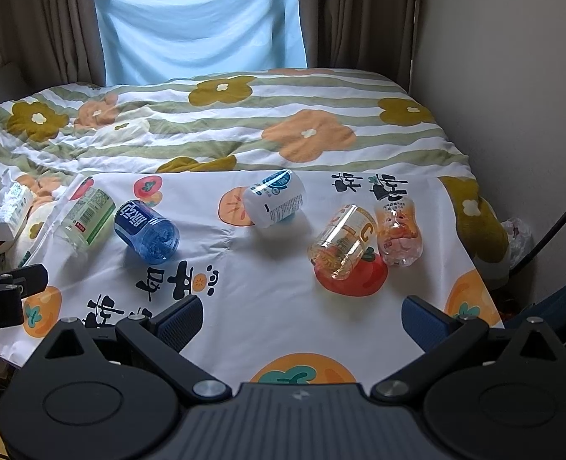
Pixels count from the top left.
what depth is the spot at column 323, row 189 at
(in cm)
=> 50.3 cm
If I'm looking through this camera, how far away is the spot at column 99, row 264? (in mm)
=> 416 mm
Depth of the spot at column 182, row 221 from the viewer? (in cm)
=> 46.6 cm
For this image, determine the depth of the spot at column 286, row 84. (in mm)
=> 1158 mm
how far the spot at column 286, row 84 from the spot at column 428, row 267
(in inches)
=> 39.9 in
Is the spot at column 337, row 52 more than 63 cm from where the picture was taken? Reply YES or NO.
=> YES
